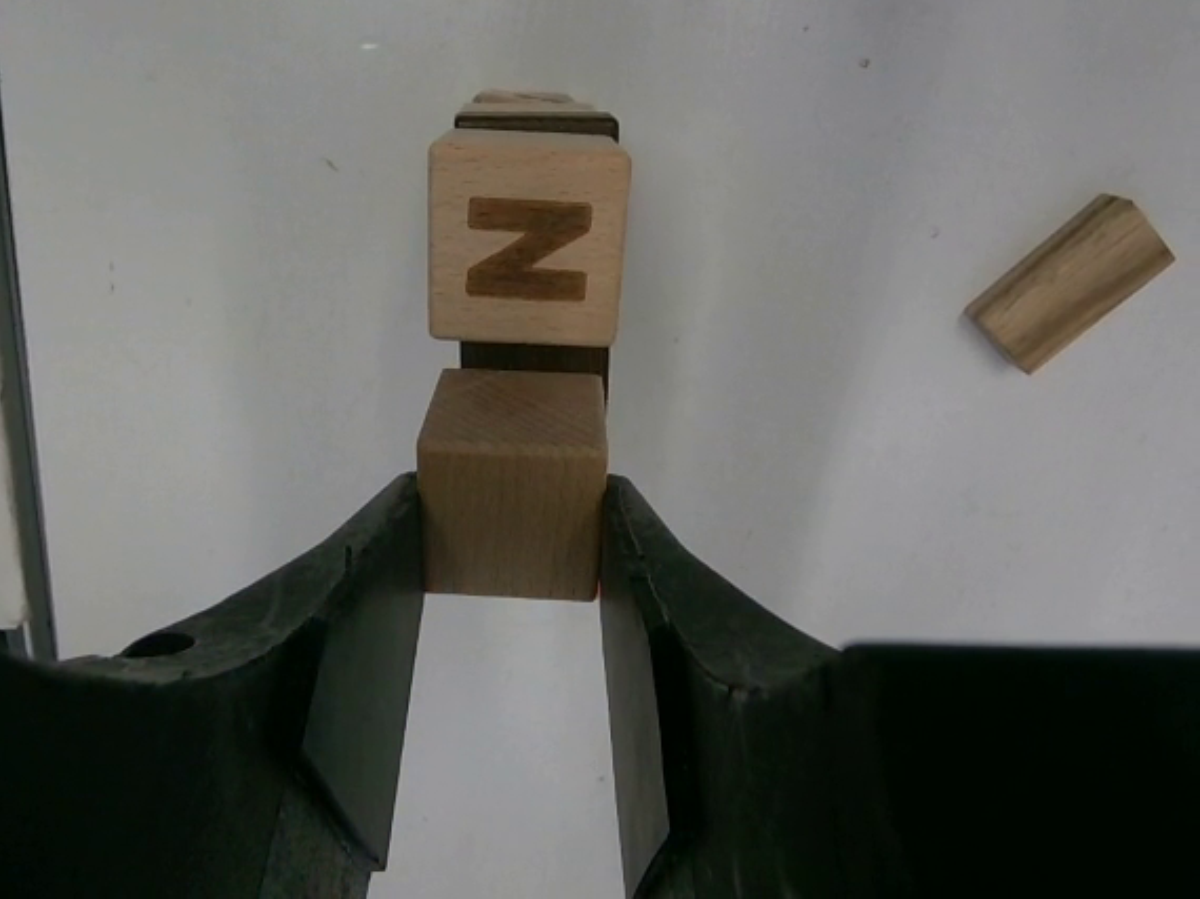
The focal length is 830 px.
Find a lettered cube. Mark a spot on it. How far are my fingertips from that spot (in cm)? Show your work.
Where the fingertips would meet: pixel (513, 492), depth ≈ 14.9 cm
Lettered cube: pixel (527, 236), depth ≈ 12.4 cm
Ahead = object depth − fingertip depth = 12.4 − 14.9 = -2.5 cm
Right of the fingertips ≈ 0.3 cm
Down from the fingertips ≈ -4.1 cm
Total distance = √(ahead² + right² + down²) = √((-2.5)² + 0.3² + (-4.1)²) = 4.8 cm
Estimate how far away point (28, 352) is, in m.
0.30
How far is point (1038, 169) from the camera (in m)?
0.28
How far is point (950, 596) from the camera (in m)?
0.34
